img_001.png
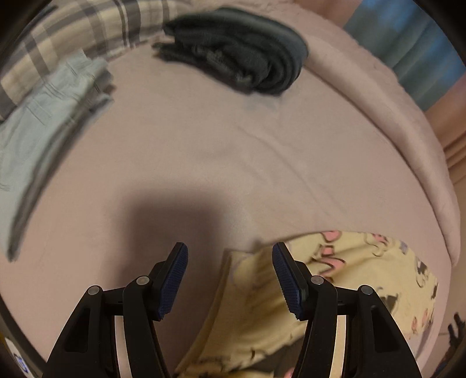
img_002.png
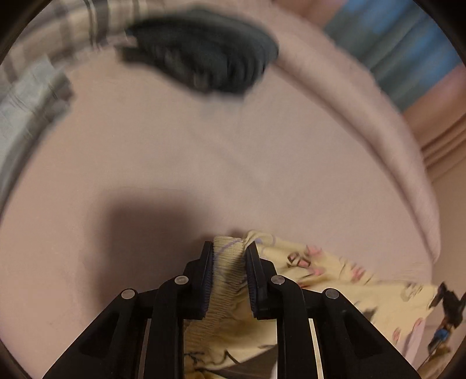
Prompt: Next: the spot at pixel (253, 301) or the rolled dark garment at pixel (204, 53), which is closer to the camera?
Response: spot at pixel (253, 301)

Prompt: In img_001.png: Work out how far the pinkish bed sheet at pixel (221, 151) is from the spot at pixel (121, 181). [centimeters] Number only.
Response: 9.7

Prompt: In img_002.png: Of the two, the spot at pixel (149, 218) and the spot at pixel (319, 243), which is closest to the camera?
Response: spot at pixel (149, 218)

